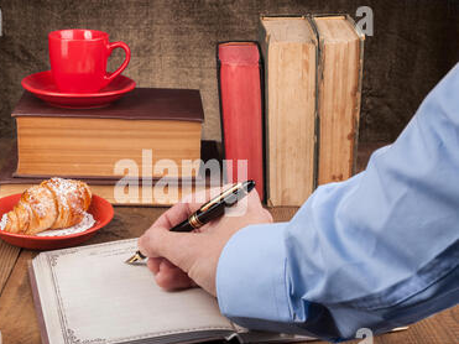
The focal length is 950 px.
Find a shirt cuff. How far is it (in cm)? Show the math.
Pixel: (255, 277)
Endpoints: (255, 328), (256, 224)
Size in pixels = √((256 - 255)² + (328 - 224)²) = 104 px
True size ≈ 8.2 cm
Depth = focal length · true size / size in pixels = 950 · 8.2 / 104 = 74.9 cm
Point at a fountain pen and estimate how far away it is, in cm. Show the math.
Pixel: (207, 212)
Endpoints: (126, 262), (254, 182)
Size in pixels = √((254 - 126)² + (262 - 182)²) = 151 px
True size ≈ 13.8 cm
Depth = focal length · true size / size in pixels = 950 · 13.8 / 151 = 86.8 cm
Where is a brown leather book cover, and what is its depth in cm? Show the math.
Pixel: (125, 105)
Endpoints: (14, 110), (199, 105)
Size in pixels = √((199 - 14)² + (110 - 105)²) = 185 px
True size ≈ 21.2 cm
Depth = focal length · true size / size in pixels = 950 · 21.2 / 185 = 108.9 cm
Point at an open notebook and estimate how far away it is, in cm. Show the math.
Pixel: (121, 308)
Endpoints: (32, 288), (307, 338)
Size in pixels = √((307 - 32)² + (338 - 288)²) = 280 px
True size ≈ 24.0 cm
Depth = focal length · true size / size in pixels = 950 · 24.0 / 280 = 81.4 cm
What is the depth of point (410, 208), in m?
0.653
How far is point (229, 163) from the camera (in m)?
1.077
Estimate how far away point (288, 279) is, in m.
0.727
